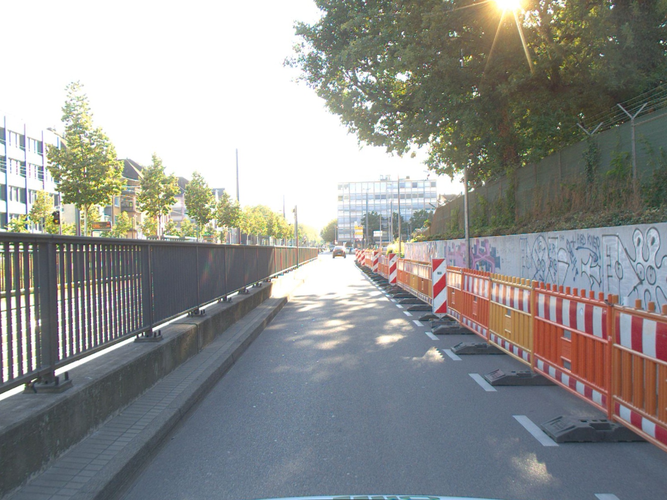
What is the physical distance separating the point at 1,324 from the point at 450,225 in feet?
119

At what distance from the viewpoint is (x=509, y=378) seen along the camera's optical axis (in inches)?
294

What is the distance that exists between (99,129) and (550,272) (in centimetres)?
1630

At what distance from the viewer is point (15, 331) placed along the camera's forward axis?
4.16 m

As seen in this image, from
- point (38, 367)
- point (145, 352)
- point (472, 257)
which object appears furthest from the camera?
point (472, 257)

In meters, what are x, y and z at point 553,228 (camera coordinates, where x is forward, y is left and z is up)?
(16.26, -5.36, 0.50)

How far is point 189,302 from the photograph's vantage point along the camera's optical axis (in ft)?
29.5

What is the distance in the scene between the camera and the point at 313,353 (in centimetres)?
979

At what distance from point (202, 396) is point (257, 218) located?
6770cm

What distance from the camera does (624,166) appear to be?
1514cm

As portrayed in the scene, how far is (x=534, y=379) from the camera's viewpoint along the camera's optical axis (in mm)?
7474

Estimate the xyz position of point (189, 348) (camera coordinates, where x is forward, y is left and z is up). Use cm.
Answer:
(803, 171, -111)

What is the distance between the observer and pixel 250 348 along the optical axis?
10.1 metres

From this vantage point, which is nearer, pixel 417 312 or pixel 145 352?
pixel 145 352

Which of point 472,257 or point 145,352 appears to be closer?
point 145,352

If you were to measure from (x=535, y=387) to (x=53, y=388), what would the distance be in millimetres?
4956

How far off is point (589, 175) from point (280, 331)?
954 cm

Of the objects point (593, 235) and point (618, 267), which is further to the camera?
point (593, 235)

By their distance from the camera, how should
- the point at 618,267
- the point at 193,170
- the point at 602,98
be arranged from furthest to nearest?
the point at 193,170 → the point at 602,98 → the point at 618,267

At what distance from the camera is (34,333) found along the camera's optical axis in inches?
171

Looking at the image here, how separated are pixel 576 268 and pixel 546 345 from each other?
22.8ft

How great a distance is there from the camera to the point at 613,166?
15.8m

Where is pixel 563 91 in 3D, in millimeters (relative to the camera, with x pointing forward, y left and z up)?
(20961, -7223, 4771)
